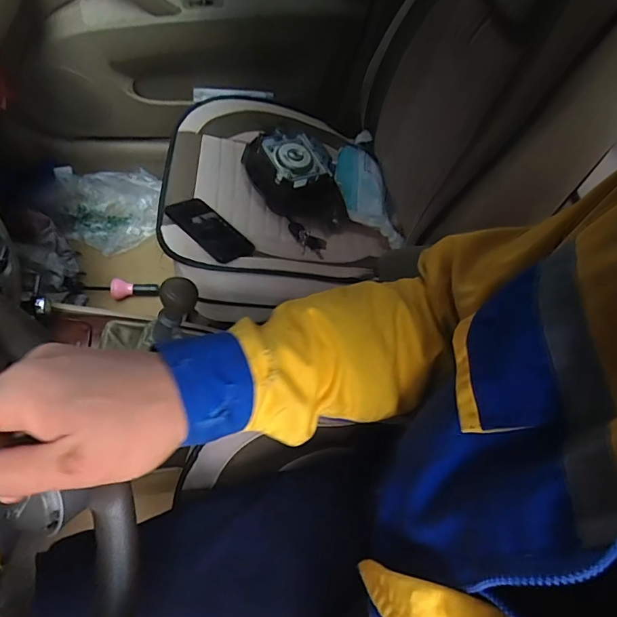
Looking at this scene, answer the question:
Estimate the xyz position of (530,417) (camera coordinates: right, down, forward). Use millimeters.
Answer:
(109, 53, 219)

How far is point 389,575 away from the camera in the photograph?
0.822 feet

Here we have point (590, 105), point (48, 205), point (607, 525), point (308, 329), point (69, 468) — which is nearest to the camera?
point (607, 525)

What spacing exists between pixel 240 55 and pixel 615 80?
0.71m

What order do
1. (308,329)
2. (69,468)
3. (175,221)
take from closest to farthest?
(69,468) < (308,329) < (175,221)

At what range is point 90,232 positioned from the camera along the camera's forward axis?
1.13m

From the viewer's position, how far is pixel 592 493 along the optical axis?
0.18 meters

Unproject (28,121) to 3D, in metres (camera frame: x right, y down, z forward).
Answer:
(-0.666, -0.445, 1.067)

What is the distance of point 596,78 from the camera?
51.2cm

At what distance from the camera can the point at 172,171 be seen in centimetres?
89.4

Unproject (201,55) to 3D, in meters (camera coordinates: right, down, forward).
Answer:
(-0.226, -0.533, 0.945)

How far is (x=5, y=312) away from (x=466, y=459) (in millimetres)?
295

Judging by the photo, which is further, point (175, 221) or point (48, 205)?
point (48, 205)

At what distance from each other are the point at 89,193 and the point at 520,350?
1.21 meters

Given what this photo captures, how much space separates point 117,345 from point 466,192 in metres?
0.58

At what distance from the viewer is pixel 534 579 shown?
0.18 meters

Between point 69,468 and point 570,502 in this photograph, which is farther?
point 69,468

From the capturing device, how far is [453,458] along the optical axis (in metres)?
0.25

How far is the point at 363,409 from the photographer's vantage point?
0.35 metres

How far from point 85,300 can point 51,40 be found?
551 mm

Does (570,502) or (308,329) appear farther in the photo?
(308,329)

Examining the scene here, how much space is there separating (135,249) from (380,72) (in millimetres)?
731

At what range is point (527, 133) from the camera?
572 millimetres
